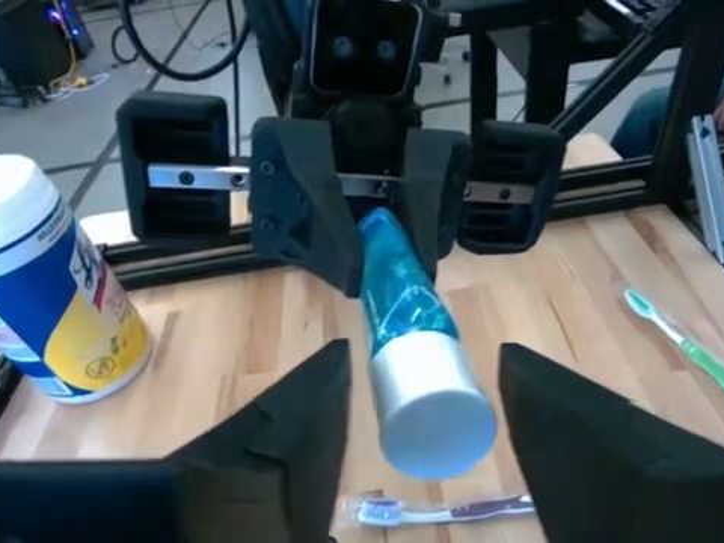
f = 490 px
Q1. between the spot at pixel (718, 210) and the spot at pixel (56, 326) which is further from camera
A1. It would be the spot at pixel (718, 210).

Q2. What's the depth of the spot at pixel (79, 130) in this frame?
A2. About 306.1 centimetres.

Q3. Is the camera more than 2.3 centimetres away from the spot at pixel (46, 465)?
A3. Yes

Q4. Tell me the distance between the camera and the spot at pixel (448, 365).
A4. Maybe 9.3 centimetres.

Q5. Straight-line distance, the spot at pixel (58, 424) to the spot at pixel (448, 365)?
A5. I get 49.0 centimetres.

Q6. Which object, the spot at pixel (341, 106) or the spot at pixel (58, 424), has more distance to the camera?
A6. I think the spot at pixel (58, 424).

